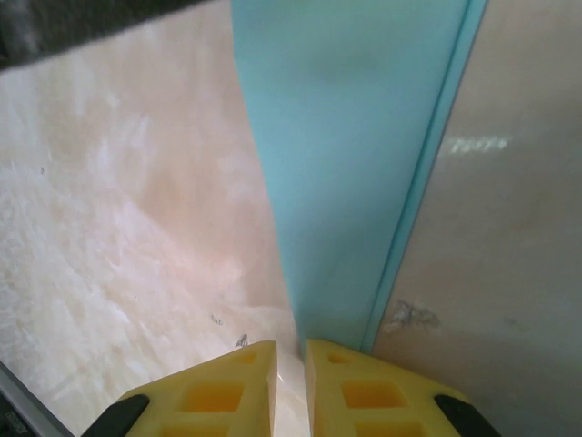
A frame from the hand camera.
[request] Which has the larger depth value, pixel <241, 144> or pixel <512, 208>?
[reply] pixel <241, 144>
[request] Who's closer to the camera, pixel <284, 84> or pixel <186, 74>?
[reply] pixel <284, 84>
[request] For my depth test, please say which of pixel <6, 96> and pixel <269, 411> is the farther object.
[reply] pixel <6, 96>
[request] Estimate the true distance between pixel <241, 144> and the paper seen at <350, 164>. I need it in millimetres. Digits only.
[reply] 33
[request] Pixel <186, 74> from pixel <6, 96>, distance? I need it in millimetres. Digits only.
[reply] 161
[request] Using depth, how far is pixel <269, 411> from pixel <512, 208>? I need it in millimetres. Digits only.
[reply] 62
[request] depth of the paper seen at <350, 164>
I need it in millimetres. Digits only.
[reply] 78
[request] Could you estimate how far pixel <240, 352> is from the camera? I need it in millimetres. Digits only.
[reply] 82
